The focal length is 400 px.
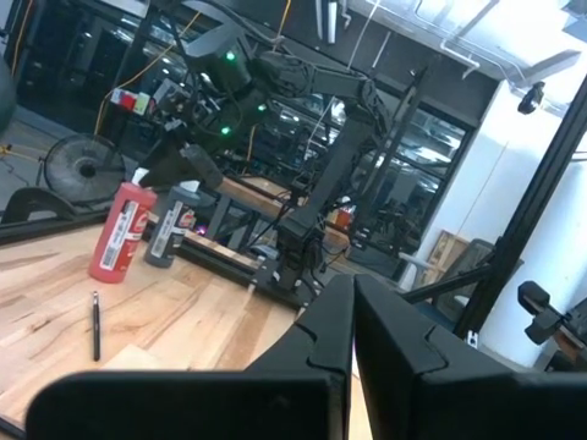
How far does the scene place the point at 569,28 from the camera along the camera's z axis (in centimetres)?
243.3

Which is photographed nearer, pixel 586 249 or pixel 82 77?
pixel 586 249

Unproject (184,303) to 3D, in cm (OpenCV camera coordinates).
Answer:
(-16.3, 12.6, 60.6)

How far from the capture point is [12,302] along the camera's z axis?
1.461 ft

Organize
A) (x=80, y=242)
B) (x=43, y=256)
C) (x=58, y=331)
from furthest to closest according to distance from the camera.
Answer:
(x=80, y=242), (x=43, y=256), (x=58, y=331)

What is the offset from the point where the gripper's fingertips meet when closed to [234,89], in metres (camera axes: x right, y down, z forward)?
(-0.096, -0.193, 0.425)

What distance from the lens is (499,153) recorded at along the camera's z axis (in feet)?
13.121

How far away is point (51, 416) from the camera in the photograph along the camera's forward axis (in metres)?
0.037

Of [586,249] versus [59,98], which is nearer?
[586,249]

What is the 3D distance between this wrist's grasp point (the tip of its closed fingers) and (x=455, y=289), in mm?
713

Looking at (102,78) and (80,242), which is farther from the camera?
(102,78)

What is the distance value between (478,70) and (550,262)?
205.8 centimetres

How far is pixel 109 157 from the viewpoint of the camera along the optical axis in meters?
3.357

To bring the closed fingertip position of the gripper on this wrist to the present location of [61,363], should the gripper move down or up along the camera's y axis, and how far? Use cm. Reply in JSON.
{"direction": "down", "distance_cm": 11.6}

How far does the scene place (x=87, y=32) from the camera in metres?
4.254

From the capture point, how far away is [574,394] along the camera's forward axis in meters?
0.033

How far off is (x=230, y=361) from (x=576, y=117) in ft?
2.338

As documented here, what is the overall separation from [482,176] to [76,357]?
14.117ft

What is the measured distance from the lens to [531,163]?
12.835 ft

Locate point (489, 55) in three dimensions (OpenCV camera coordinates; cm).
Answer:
(193.6, -162.2, 375.9)

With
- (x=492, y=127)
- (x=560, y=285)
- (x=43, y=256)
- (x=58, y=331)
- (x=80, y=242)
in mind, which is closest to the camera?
(x=58, y=331)

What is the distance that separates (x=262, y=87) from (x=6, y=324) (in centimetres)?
40.3

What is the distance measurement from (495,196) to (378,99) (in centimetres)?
383.5

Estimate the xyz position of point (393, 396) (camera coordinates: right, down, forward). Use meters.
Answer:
(0.018, 0.032, 0.070)

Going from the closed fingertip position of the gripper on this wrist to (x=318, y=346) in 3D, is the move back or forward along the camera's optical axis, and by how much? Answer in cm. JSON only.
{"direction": "back", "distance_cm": 4.4}

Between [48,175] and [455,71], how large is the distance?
12.757 feet

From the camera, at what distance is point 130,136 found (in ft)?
13.475
